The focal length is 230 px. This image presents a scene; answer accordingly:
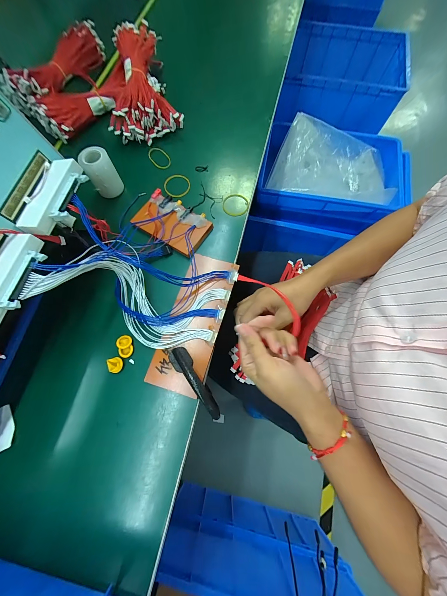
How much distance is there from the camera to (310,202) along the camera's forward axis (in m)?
0.72

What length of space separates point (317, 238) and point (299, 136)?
1.014ft

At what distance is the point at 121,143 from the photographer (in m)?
0.45

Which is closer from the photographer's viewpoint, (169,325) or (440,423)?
(440,423)

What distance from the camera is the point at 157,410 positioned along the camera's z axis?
30.3 centimetres

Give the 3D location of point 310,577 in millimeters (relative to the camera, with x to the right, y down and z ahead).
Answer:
(211, 676, 564)

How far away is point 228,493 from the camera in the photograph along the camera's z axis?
85.5cm

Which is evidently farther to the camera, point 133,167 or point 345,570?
point 345,570

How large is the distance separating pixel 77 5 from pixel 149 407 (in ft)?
3.94

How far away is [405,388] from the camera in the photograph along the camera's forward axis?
8.69 inches

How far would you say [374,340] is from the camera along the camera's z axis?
26.0cm

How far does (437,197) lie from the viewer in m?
0.31

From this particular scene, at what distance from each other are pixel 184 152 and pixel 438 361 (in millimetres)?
552

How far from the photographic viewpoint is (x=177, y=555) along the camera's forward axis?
534mm

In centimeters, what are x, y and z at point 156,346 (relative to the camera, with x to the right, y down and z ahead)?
(-9.2, 6.6, 31.8)

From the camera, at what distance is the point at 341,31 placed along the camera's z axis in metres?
1.01

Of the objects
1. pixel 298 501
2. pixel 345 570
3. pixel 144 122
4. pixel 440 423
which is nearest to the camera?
pixel 440 423

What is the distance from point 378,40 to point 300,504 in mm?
1879

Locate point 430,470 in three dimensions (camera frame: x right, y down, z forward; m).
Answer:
(0.168, 0.140, 0.190)

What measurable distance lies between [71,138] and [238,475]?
3.739 feet

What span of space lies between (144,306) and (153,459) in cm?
19.3

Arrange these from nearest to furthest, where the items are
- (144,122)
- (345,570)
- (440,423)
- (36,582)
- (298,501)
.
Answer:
1. (440,423)
2. (36,582)
3. (144,122)
4. (345,570)
5. (298,501)

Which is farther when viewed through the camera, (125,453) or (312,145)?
(312,145)
